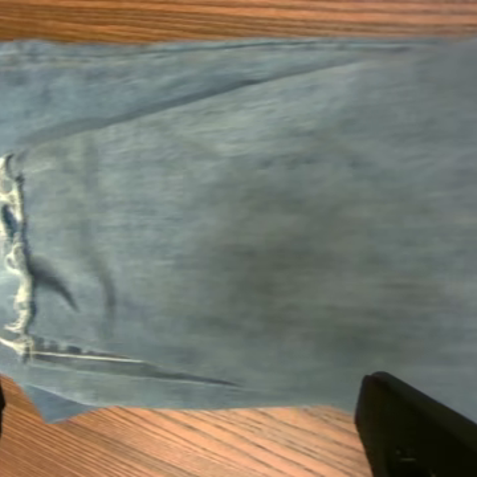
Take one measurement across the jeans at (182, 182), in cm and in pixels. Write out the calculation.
True size ≈ 22.1 cm
Endpoints: (182, 44), (182, 407)
Size in pixels = 407 − 44 = 363 px
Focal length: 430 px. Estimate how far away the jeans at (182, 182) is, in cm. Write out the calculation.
Depth = focal length × true size ÷ size in pixels = 430 × 22.1 ÷ 363 = 26.2 cm
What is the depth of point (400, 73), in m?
0.21
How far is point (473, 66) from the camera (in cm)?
20.3
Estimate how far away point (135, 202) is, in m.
0.26
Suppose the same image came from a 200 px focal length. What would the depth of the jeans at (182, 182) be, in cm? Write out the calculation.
Depth = focal length × true size ÷ size in pixels = 200 × 22.1 ÷ 363 = 12.2 cm
